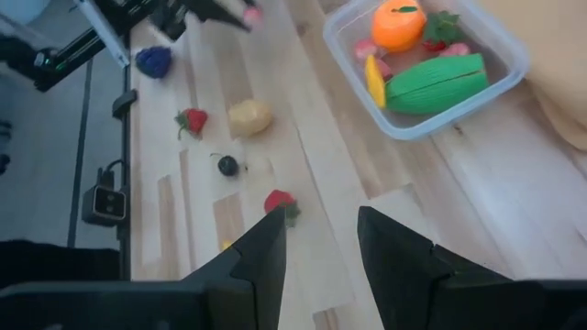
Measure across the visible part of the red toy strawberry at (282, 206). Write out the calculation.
Real size ≈ 3.5 cm
Opposite edges: (268, 197), (296, 215)
Apparent size = √((296 - 268)² + (215 - 197)²) = 33 px
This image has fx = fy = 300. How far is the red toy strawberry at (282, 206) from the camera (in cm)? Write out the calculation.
Depth = focal length × real size / apparent size = 300 × 3.5 / 33 = 31.8 cm
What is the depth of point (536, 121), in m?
0.253
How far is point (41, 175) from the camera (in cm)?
230.1
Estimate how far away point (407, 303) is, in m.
0.069
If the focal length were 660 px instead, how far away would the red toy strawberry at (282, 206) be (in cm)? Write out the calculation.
Depth = focal length × real size / apparent size = 660 × 3.5 / 33 = 70.0 cm
